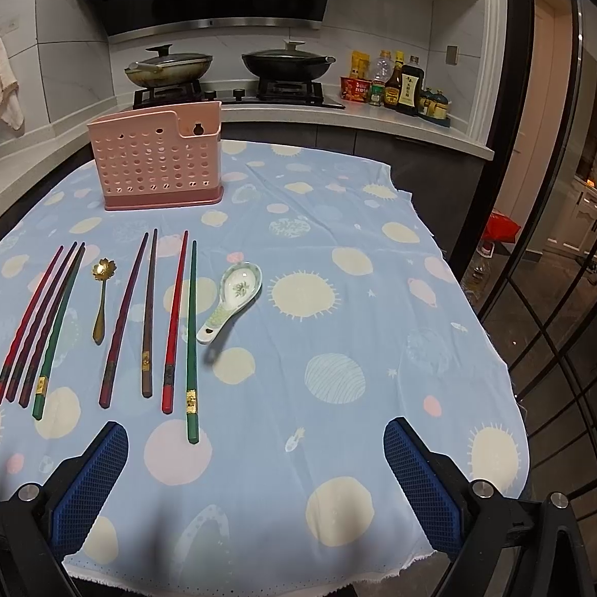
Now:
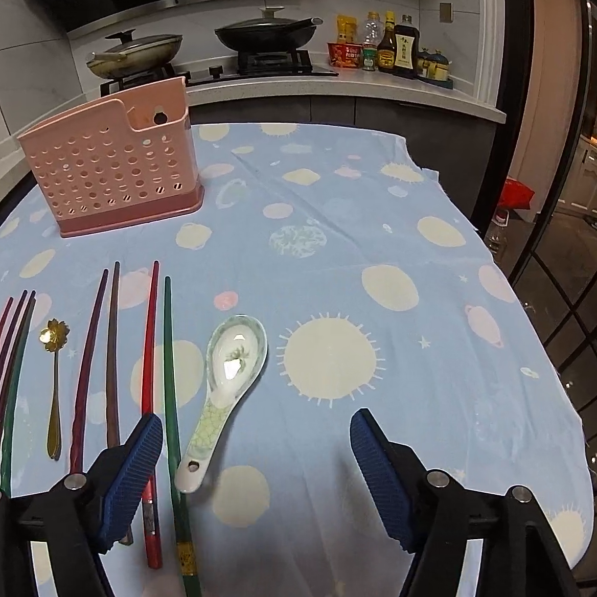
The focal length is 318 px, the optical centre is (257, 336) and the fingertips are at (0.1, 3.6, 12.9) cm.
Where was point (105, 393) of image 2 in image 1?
[144, 304]
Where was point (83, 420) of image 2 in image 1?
[124, 320]
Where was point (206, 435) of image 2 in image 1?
[218, 319]
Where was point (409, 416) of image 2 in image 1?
[356, 334]
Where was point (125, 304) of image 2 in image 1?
[161, 254]
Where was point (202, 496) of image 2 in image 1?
[208, 361]
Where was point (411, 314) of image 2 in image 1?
[364, 277]
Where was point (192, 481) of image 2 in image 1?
[207, 337]
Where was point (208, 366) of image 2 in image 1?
[221, 288]
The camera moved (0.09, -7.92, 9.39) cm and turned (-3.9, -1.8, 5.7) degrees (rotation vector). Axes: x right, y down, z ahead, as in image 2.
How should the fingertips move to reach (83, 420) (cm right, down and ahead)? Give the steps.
In image 1: (124, 320)
Lens distortion: too large to triangulate
Depth by eye ~ 18.6 cm
Right of the camera ~ -11.8 cm
Down from the camera ~ 5.7 cm
Offset = (right, down, depth) - fingertips = (-11.8, 5.7, 18.6) - (0.1, 3.6, 12.9) = (-11.9, 2.1, 5.7) cm
Would closing now pinch that exact spot? no
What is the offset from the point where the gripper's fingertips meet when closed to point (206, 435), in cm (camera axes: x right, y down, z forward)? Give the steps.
In image 1: (218, 319)
Lens distortion: small
Corrected for the turn = (218, 319) rotated by (3.9, 1.8, -5.7) degrees = (225, 301)
Disparity in y = 301 - 435 = -134 px
Pixels from centre = 301 - 336 = -35 px
Depth = (focal length * move down - pixels from centre * move ahead) / disparity = (318 * (-7.92) - (-35) * 9.39) / (-134) = (-2518.56 - (-328.65)) / (-134) = -2189.91 / (-134) = 16.3 cm
Right of the camera ~ -2.7 cm
Down from the camera ~ 5.3 cm
Offset = (right, down, depth) - fingertips = (-2.7, 5.3, 16.3) - (0.1, 3.6, 12.9) = (-2.8, 1.7, 3.4) cm
Would closing now pinch that exact spot? no
